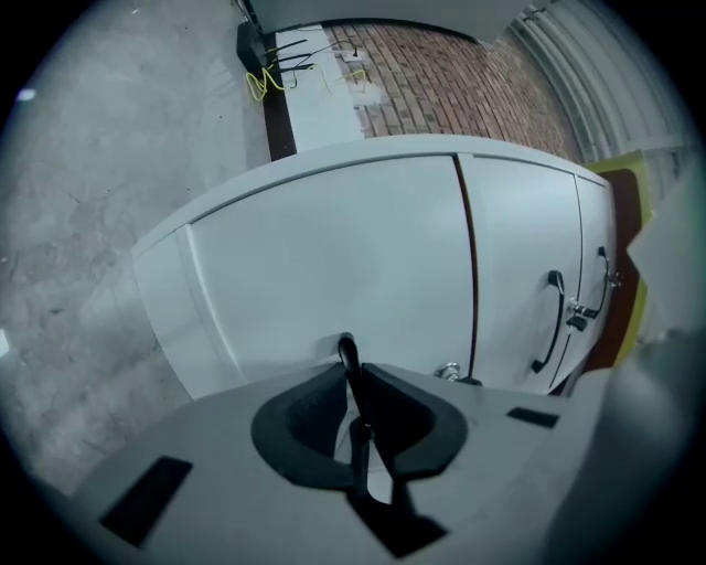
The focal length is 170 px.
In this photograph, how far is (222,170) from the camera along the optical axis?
0.228 meters

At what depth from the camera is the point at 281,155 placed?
0.478m

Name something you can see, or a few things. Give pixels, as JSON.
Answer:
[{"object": "lowest drawer", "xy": [332, 259]}]
